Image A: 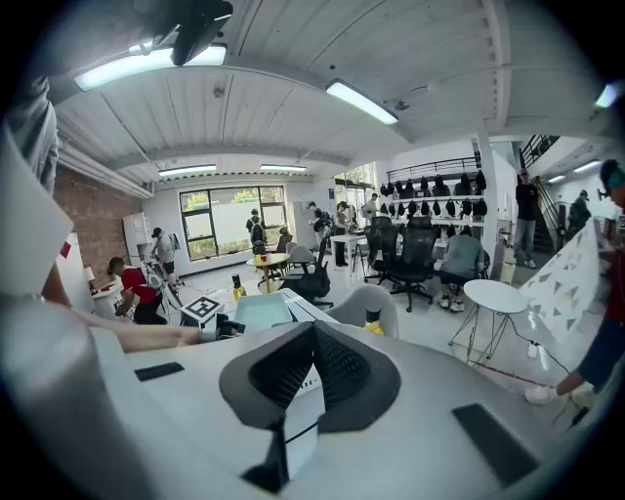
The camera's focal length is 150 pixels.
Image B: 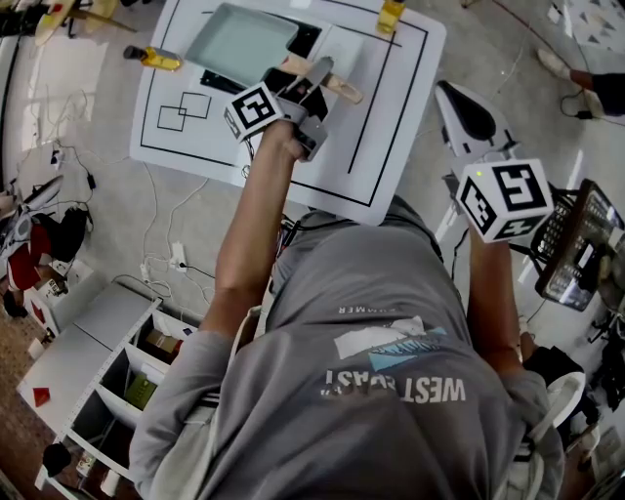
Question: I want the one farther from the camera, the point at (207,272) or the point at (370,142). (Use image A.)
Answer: The point at (207,272).

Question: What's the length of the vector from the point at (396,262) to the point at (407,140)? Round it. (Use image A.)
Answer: 9 feet.

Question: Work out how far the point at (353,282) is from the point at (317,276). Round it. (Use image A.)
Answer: 4 feet.

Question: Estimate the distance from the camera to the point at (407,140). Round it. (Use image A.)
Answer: 8 feet.

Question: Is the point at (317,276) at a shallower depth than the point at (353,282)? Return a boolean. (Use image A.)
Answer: True

